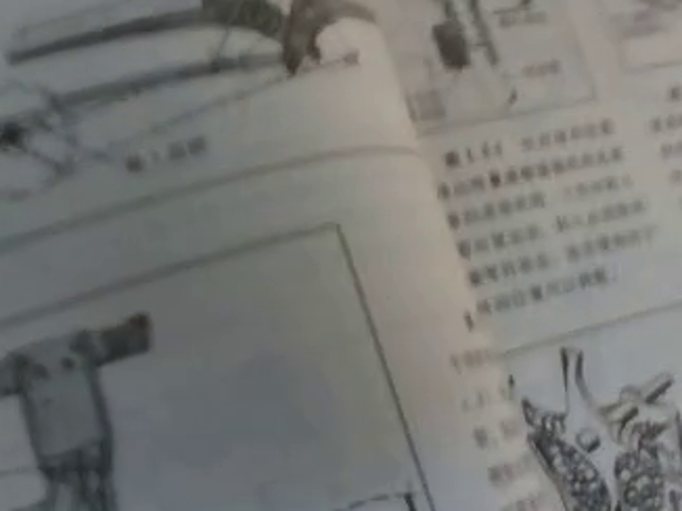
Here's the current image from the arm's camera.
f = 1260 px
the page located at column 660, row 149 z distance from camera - 23.4 centimetres.
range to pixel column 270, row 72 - 19.3 centimetres.
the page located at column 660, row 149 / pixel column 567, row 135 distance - 1.9 centimetres.
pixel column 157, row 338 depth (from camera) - 17.8 centimetres.
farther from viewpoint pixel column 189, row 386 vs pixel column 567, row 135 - Pixel column 567, row 135.
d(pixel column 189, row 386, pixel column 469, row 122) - 7.5 centimetres.
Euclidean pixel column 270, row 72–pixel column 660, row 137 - 8.2 centimetres.
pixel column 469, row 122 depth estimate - 22.1 centimetres.
